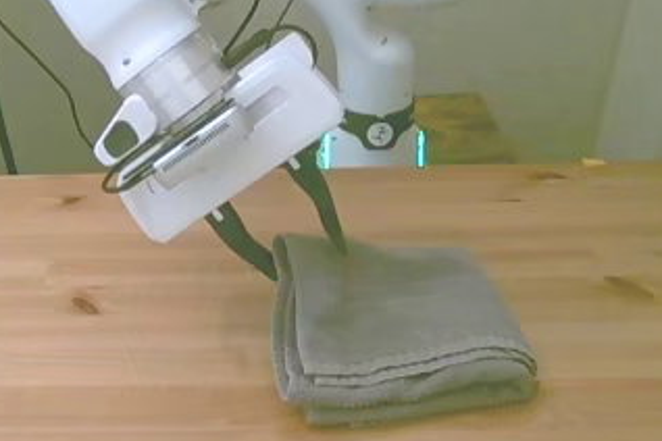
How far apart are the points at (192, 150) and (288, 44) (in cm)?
11.5
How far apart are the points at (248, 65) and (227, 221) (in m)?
0.13
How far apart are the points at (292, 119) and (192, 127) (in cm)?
8.0
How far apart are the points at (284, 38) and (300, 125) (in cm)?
6.9
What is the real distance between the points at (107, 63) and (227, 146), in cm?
11.5
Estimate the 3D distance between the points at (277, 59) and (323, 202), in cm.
12.5
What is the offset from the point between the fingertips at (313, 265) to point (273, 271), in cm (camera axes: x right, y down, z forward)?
-3.4, 0.6, 0.4
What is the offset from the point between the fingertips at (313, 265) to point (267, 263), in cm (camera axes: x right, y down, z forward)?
-4.0, -0.2, 0.2
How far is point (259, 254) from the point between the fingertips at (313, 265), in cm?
4.8
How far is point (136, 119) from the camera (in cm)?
65.0
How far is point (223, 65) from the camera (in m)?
0.65
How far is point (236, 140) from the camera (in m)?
0.67
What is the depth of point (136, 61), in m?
0.63
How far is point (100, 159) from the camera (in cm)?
67.1
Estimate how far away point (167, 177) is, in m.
0.69
